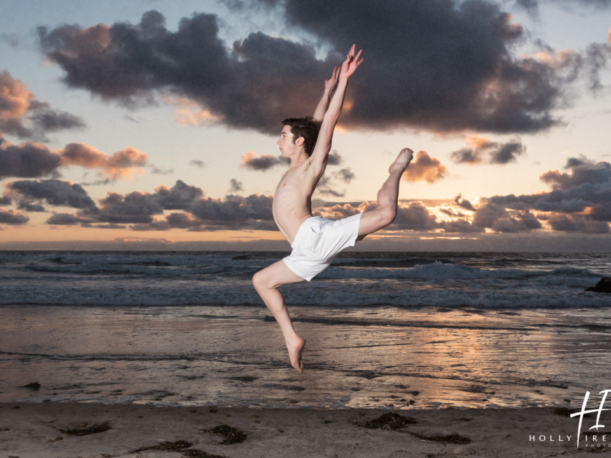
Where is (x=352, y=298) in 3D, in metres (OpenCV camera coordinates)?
(1.43, 2.12, 15.07)

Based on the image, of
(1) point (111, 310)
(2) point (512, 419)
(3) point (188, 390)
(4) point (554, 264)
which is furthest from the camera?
(4) point (554, 264)

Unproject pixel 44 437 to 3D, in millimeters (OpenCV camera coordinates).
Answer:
(-2174, 1740, 4178)

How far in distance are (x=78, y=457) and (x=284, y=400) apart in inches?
84.1

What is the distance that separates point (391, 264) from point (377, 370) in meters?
29.6

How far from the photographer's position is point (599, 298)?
1603 cm

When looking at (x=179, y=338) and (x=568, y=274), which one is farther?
(x=568, y=274)

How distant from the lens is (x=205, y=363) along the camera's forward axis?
6930 mm

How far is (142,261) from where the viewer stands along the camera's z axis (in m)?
36.4

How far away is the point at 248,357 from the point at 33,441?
11.3 feet

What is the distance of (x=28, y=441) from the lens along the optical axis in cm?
408

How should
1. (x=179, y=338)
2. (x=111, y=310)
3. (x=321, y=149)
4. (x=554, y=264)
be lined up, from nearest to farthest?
(x=321, y=149)
(x=179, y=338)
(x=111, y=310)
(x=554, y=264)

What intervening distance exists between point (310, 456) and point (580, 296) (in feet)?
49.1

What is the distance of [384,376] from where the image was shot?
20.2 feet

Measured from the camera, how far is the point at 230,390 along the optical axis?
5603 millimetres

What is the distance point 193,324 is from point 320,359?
4.28 metres

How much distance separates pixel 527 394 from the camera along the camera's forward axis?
5482mm

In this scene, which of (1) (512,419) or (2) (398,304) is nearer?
(1) (512,419)

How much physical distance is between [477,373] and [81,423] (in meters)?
4.65

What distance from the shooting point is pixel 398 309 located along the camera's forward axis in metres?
13.3

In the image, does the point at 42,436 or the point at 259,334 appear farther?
the point at 259,334

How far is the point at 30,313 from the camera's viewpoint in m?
12.0

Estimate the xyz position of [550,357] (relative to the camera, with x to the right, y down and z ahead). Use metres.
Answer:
(3.63, 1.91, 7.28)
